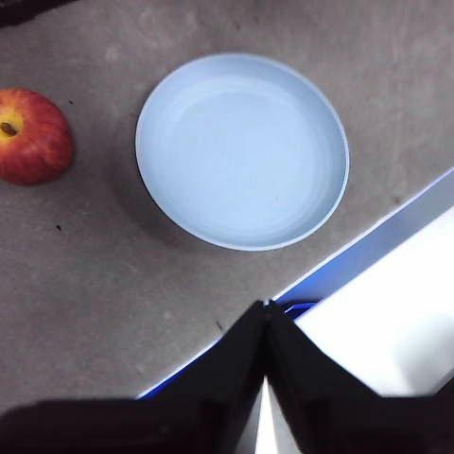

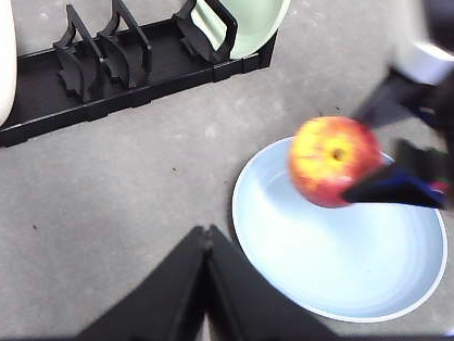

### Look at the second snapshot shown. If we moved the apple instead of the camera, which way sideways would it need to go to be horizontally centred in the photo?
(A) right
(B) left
B

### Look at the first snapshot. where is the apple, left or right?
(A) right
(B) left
B

